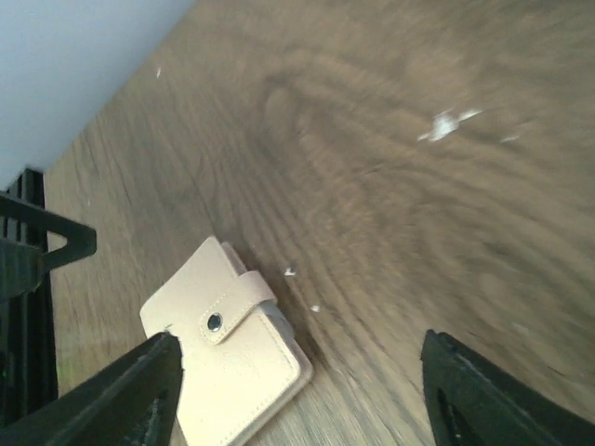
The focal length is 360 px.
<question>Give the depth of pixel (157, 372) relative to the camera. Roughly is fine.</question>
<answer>Approximately 8 cm</answer>
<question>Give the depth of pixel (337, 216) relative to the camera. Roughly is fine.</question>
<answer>Approximately 20 cm</answer>
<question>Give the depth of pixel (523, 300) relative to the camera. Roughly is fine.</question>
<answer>Approximately 14 cm</answer>
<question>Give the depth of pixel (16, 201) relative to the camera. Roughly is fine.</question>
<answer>Approximately 19 cm</answer>
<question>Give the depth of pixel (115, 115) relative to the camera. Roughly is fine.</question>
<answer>Approximately 41 cm</answer>
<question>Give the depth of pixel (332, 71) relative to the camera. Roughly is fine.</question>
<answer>Approximately 25 cm</answer>
